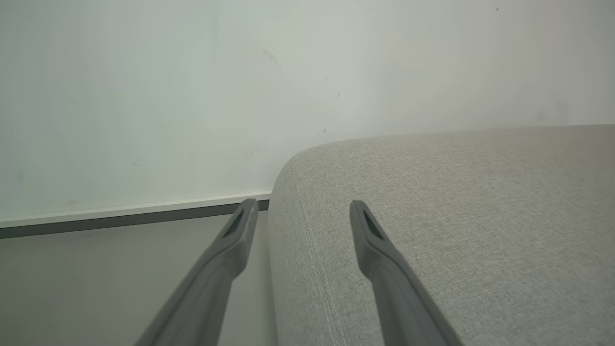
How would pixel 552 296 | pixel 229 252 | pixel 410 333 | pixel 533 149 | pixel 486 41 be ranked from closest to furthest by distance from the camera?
pixel 410 333
pixel 229 252
pixel 552 296
pixel 533 149
pixel 486 41

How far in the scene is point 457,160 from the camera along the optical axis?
0.293m

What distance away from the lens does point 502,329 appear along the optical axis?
13.9 cm

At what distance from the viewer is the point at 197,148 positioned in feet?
1.892

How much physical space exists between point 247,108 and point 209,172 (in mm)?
202

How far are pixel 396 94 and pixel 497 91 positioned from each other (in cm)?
31.8

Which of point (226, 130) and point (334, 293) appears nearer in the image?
point (334, 293)

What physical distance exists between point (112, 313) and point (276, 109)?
22.18 inches

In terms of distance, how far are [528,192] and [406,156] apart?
5.24 inches

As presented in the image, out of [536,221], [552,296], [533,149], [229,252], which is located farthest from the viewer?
[533,149]

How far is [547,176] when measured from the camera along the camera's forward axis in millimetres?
256

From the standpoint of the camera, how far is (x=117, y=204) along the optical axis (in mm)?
620

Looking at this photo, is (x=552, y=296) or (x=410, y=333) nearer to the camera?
(x=410, y=333)

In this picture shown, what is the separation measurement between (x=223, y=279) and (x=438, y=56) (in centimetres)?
69.3

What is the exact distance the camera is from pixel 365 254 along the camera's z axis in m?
0.083

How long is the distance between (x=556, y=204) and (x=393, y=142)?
0.643 ft

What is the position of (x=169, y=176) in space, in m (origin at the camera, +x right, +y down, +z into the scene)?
(-0.353, -0.041, 0.605)

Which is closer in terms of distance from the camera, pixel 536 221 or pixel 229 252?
pixel 229 252

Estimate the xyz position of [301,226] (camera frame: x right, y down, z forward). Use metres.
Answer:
(-0.004, 0.039, 0.261)

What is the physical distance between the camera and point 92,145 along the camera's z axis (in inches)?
20.47

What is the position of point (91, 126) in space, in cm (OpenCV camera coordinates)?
(-46.8, -14.4, 49.6)

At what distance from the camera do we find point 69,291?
49.4cm

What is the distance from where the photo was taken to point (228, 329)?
445 mm
